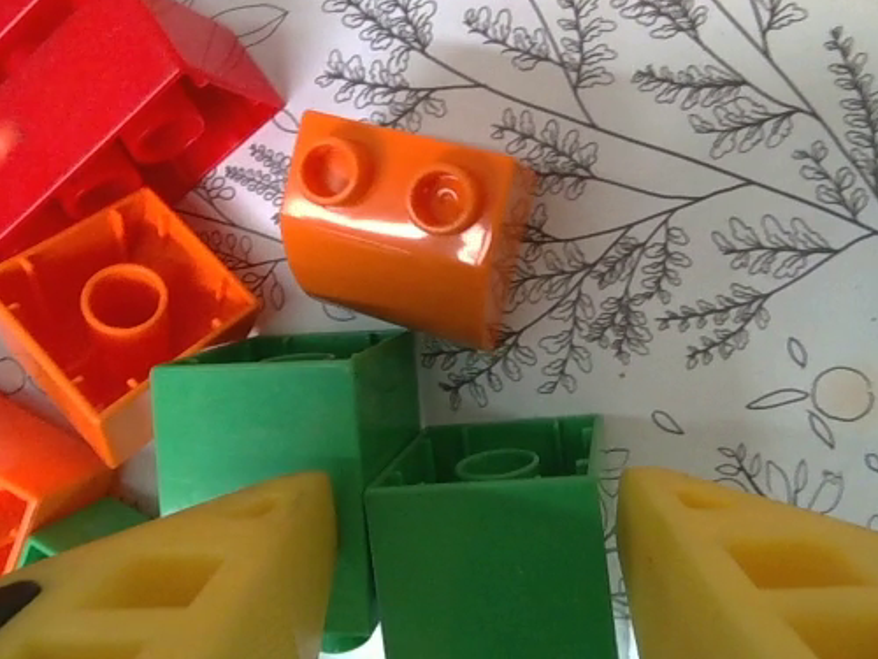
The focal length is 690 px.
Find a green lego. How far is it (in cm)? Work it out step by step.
Location: (485, 512)
Edges: (374, 558), (603, 537)
Size in the image = √((603 - 374)² + (558 - 537)²) = 230 px
Real size ≈ 3.0 cm
Distance = focal length · real size / size in the image = 690 · 3.0 / 230 = 9.0 cm
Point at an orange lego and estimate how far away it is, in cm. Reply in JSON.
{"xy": [403, 224], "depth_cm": 9.4}
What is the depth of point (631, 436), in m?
0.116
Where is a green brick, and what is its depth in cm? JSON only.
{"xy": [106, 517], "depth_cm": 12.8}
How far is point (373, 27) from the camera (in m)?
0.125
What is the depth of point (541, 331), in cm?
11.9
